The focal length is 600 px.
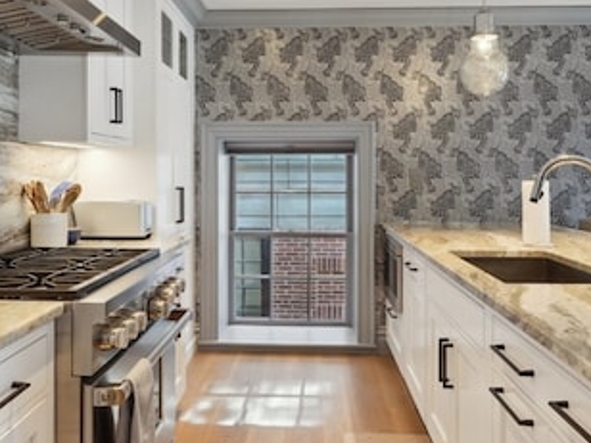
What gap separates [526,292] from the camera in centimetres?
162

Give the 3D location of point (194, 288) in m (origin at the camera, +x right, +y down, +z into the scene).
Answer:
(-0.75, 0.49, 4.49)

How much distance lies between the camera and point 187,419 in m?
3.26

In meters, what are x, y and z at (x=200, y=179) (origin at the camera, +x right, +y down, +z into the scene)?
(-0.72, -0.33, 4.50)

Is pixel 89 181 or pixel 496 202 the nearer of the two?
pixel 89 181

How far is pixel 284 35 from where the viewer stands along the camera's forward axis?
449cm

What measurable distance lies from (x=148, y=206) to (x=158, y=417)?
1289 mm

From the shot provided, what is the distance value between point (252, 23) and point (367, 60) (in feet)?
3.02

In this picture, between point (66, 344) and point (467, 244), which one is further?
point (467, 244)

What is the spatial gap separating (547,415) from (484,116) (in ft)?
11.7

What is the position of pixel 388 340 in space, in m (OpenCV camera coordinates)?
(0.67, 0.85, 4.38)

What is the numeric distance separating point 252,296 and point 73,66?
2.76m

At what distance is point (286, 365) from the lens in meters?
4.21

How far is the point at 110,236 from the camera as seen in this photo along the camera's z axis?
311cm

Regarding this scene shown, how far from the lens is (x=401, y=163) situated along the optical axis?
4.56m

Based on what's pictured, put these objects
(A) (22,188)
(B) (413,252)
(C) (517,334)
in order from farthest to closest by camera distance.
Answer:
1. (B) (413,252)
2. (A) (22,188)
3. (C) (517,334)

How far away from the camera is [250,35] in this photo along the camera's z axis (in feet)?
14.7

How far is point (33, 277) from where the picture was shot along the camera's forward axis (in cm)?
184

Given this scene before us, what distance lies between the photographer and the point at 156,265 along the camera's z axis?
7.61ft

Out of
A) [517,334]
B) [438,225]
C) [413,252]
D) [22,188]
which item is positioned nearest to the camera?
[517,334]

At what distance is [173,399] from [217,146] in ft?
7.82

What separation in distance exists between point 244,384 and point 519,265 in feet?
6.28

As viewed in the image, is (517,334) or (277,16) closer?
(517,334)
